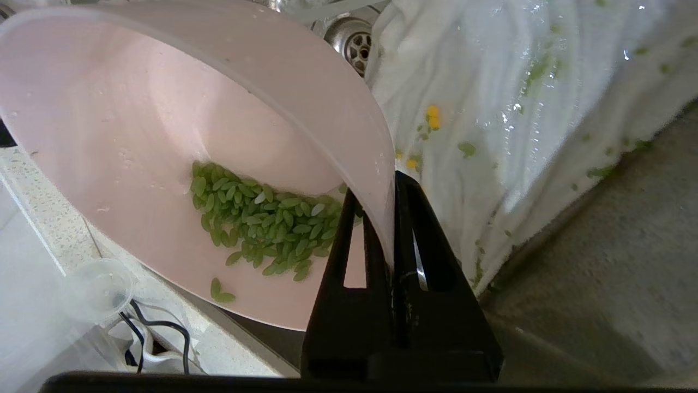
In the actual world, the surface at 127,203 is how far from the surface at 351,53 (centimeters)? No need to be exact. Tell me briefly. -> Approximately 30 cm.
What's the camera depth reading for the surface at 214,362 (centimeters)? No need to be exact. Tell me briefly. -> It's about 46 cm away.
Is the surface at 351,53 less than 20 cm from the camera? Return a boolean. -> false
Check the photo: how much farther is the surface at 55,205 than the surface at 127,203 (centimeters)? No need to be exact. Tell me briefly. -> Estimated 20 cm.
